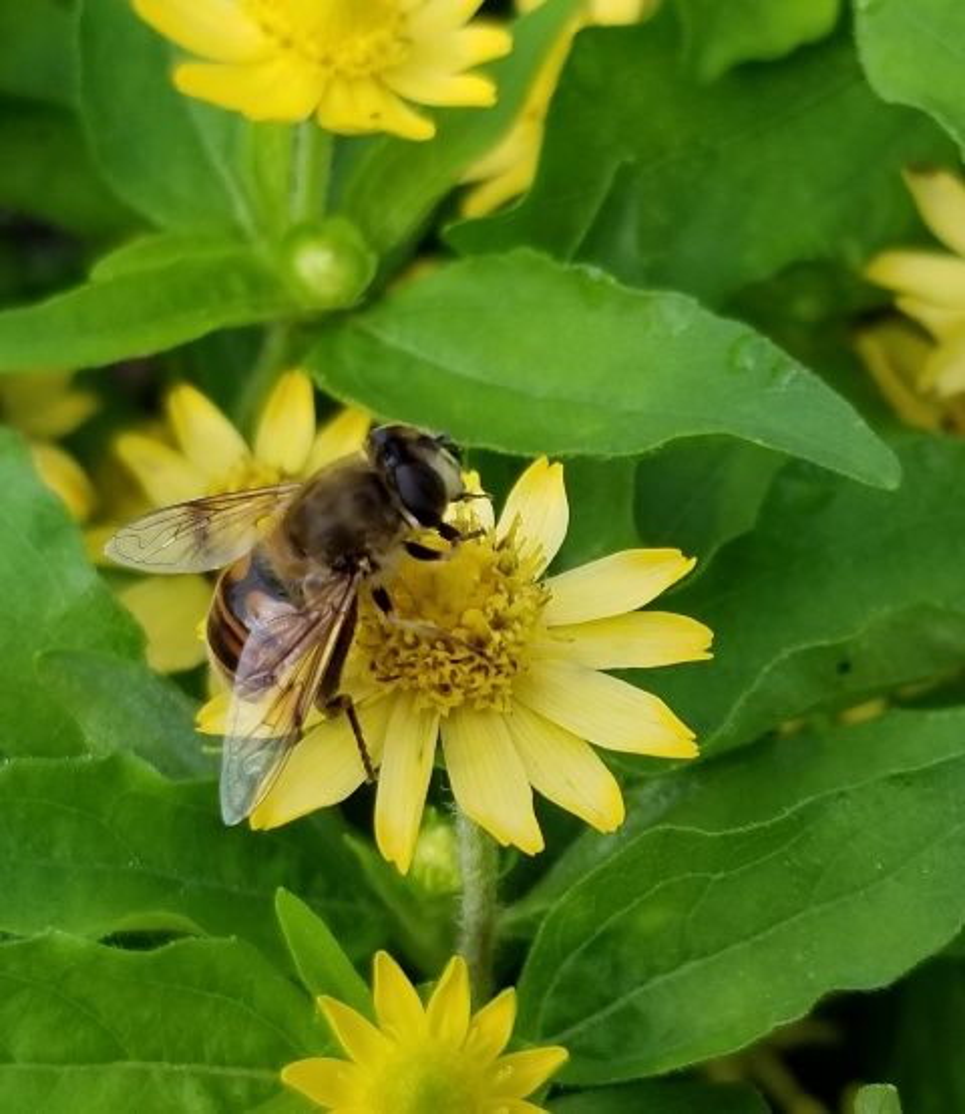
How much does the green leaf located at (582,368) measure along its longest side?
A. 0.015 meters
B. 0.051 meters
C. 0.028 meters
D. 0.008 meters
C
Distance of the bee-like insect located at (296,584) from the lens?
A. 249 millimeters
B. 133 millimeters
B
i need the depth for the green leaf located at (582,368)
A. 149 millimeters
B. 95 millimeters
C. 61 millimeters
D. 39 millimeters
A
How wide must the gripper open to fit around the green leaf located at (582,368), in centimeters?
0.9 centimeters.
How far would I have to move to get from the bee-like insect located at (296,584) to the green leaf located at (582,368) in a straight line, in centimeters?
2.3 centimeters.
